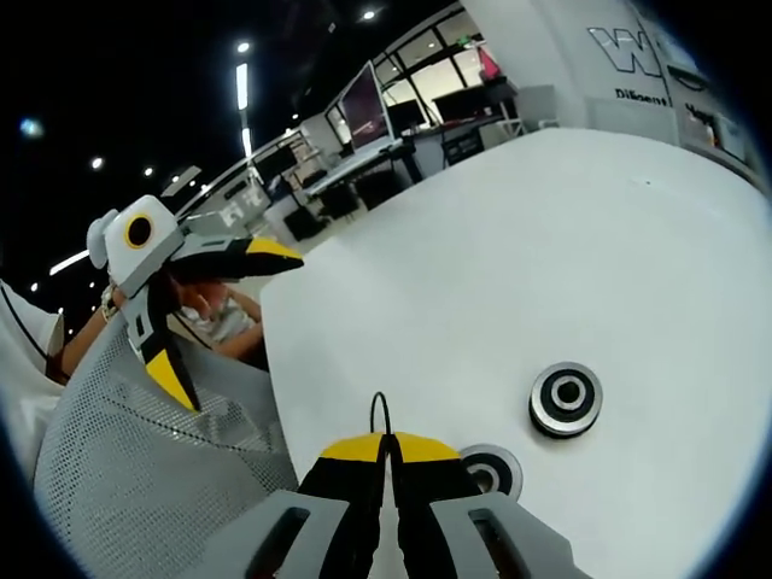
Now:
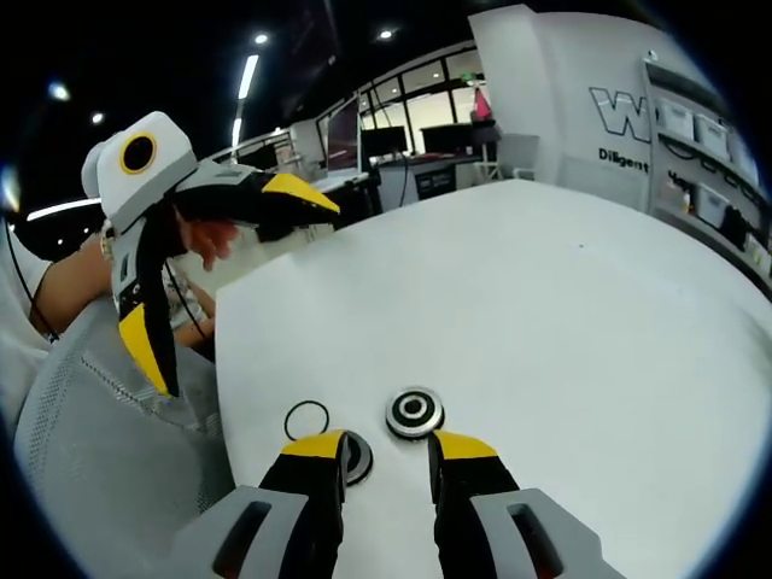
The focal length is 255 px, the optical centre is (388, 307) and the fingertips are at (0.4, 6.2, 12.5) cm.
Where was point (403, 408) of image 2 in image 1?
[556, 394]
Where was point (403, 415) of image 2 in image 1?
[556, 404]
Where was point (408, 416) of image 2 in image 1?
[563, 406]
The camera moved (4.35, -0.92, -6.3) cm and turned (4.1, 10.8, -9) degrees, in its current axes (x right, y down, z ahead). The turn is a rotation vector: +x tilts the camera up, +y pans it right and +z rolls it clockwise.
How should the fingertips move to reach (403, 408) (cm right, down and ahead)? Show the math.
In image 1: (556, 394)
Lens distortion: too large to triangulate
Depth ~ 17.3 cm
Right of the camera ~ 1.0 cm
Down from the camera ~ 7.3 cm
Offset = (right, down, depth) - fingertips = (1.0, 7.3, 17.3) - (0.4, 6.2, 12.5) = (0.6, 1.1, 4.8) cm
Between the fingers? no
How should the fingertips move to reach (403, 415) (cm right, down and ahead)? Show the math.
In image 1: (556, 404)
Lens distortion: too large to triangulate
Depth ~ 16.9 cm
Right of the camera ~ 1.0 cm
Down from the camera ~ 7.7 cm
Offset = (right, down, depth) - fingertips = (1.0, 7.7, 16.9) - (0.4, 6.2, 12.5) = (0.6, 1.5, 4.4) cm
Between the fingers? no
